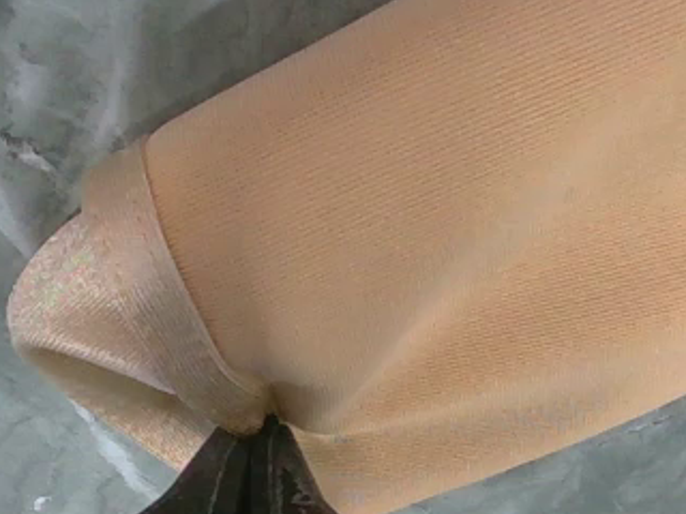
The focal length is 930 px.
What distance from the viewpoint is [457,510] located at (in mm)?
179

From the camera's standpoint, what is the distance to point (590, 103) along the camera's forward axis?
0.362ft

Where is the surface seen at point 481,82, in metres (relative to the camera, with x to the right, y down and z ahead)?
(0.016, -0.020, 0.109)

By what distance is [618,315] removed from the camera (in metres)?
0.125

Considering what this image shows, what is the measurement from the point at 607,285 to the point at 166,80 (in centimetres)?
6.2

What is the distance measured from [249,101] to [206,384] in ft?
0.119

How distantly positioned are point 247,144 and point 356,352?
30 millimetres

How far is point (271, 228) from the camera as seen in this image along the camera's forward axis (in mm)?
110

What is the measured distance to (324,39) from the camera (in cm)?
11.5

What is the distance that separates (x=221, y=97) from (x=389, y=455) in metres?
0.059

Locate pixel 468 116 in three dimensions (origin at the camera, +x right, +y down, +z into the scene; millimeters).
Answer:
(14, -16, 110)

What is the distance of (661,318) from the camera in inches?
4.97

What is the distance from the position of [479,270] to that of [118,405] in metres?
0.055

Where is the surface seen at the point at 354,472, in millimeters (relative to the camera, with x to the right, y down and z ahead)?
(2, 33, 140)

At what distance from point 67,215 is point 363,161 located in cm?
4.1

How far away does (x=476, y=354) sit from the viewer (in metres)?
0.125

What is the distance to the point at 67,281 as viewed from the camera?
11.8 cm

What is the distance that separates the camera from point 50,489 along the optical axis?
0.149 meters
